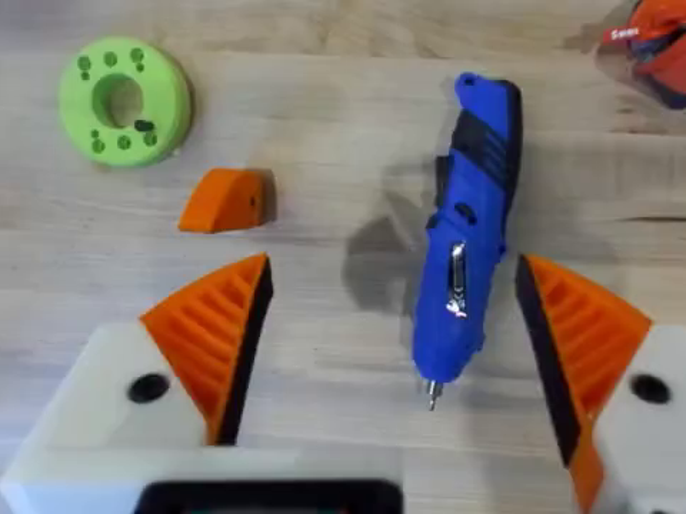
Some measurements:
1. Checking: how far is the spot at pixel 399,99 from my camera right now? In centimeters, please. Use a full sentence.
The depth of the spot at pixel 399,99 is 36.6 centimeters.
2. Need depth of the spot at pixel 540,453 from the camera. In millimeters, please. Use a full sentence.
The spot at pixel 540,453 lies at roughly 377 millimeters from the camera.
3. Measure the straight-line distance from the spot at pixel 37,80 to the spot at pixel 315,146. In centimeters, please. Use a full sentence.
Going straight from the spot at pixel 37,80 to the spot at pixel 315,146 covers 21.0 centimeters.
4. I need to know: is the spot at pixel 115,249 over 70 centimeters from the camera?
No.
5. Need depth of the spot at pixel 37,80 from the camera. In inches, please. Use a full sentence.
The spot at pixel 37,80 has a depth from the camera of 15.9 inches.
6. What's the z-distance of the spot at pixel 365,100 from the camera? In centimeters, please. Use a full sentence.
In camera coordinates, the spot at pixel 365,100 has a depth of 36.9 centimeters.
